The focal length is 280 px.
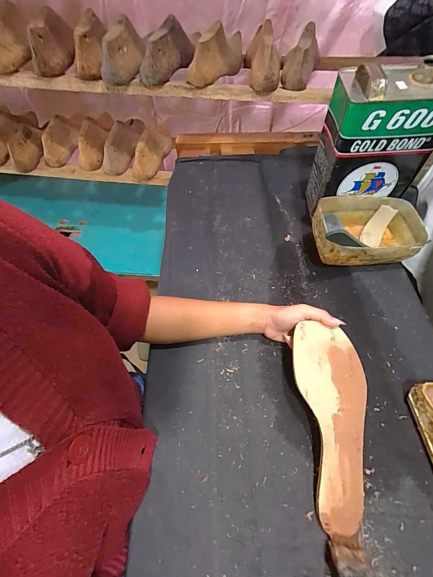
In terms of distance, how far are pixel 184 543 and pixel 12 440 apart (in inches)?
9.70

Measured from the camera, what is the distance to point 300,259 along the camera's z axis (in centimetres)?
58.4

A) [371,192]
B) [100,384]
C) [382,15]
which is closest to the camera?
[100,384]

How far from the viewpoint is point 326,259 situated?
50.7cm

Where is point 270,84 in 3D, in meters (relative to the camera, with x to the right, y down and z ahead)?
(0.101, -0.381, 0.516)

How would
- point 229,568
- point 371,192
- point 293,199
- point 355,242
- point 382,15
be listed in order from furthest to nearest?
point 382,15 → point 293,199 → point 371,192 → point 355,242 → point 229,568

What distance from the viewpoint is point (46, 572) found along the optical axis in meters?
0.175

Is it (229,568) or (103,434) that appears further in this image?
(229,568)

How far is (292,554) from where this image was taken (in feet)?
1.031

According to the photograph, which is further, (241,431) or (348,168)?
(348,168)

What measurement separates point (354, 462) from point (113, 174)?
0.760m

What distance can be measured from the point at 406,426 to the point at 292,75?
614 millimetres

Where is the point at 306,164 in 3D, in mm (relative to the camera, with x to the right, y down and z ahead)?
(225, -309, 692)

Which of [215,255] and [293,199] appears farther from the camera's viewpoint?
[293,199]

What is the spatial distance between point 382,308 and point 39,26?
31.58 inches

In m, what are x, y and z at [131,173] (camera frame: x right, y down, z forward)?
(-0.223, -0.299, 0.722)

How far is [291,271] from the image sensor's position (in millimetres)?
553

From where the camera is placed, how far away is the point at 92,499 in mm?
215

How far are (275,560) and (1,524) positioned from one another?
0.959 ft

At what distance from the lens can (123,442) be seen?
0.266 meters

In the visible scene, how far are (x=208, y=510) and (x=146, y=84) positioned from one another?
0.707 m

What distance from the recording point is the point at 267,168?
69.0cm

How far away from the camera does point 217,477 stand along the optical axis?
0.352 metres
